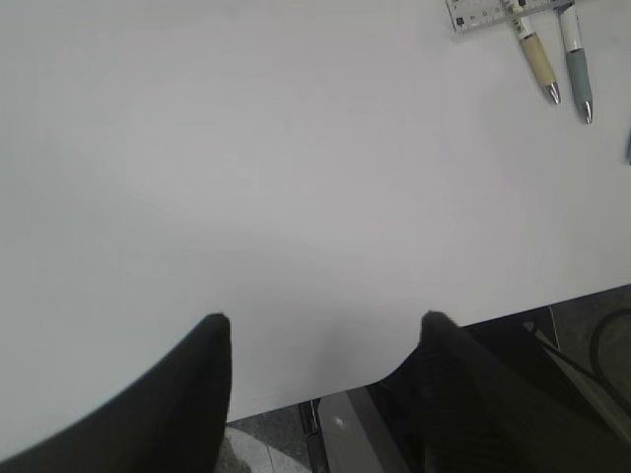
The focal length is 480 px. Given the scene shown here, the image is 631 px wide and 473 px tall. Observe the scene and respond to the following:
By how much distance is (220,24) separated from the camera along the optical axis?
0.348 meters

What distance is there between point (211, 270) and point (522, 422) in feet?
0.965

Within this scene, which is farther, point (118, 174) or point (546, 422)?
point (118, 174)

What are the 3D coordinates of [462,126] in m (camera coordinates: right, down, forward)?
(0.110, -0.070, 0.365)

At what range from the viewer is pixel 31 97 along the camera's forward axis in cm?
33.5

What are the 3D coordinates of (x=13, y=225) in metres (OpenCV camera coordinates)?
(-0.207, 0.004, 0.335)

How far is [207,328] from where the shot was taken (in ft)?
0.354

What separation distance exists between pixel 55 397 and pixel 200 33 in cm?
27.3

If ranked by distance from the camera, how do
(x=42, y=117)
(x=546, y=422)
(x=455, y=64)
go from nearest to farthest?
(x=546, y=422), (x=42, y=117), (x=455, y=64)

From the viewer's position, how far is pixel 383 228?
1.179 ft

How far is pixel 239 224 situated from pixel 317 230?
5.7 centimetres

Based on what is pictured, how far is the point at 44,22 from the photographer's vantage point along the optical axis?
33.6cm

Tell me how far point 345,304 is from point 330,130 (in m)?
0.128

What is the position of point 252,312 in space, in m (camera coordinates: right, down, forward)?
(-0.046, 0.067, 0.351)

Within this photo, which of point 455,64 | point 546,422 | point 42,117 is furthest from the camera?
point 455,64

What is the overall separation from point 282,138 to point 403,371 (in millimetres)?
197

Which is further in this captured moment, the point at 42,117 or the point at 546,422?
the point at 42,117

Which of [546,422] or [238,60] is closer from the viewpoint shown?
[546,422]

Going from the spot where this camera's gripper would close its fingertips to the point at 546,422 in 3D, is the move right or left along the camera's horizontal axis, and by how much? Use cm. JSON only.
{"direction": "right", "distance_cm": 3.2}

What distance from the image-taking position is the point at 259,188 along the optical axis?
1.150 ft

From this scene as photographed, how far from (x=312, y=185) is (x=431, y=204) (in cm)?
9.1

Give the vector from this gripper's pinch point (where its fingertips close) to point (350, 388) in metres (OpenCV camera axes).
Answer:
(0.023, 0.093, 0.238)

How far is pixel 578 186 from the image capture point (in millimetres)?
374

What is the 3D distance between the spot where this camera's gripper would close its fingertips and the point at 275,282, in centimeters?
23.4

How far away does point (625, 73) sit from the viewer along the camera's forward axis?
1.238 ft

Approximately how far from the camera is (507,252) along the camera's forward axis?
369mm

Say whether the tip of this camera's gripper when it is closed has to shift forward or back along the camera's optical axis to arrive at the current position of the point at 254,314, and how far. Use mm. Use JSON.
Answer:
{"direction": "forward", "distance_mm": 230}
